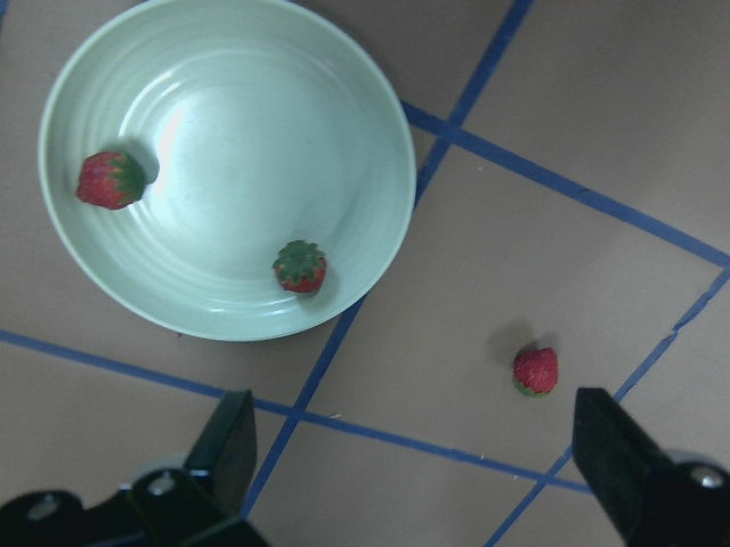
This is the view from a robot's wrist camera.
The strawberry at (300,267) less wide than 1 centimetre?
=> no
